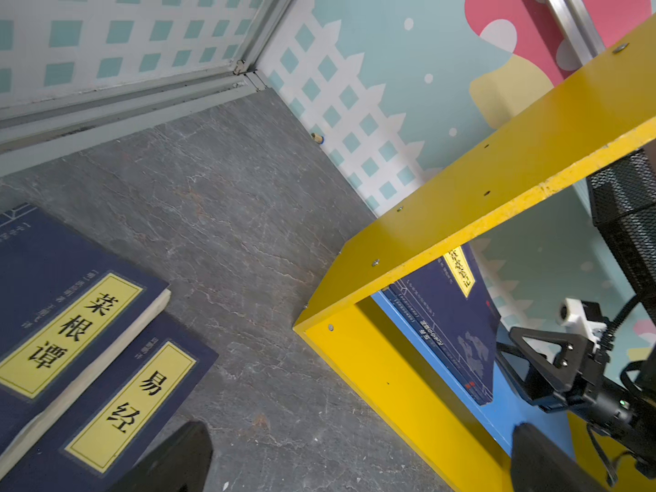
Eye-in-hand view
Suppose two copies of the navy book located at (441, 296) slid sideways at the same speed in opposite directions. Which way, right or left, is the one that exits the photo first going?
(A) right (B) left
A
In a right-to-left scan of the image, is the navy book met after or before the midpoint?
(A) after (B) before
B
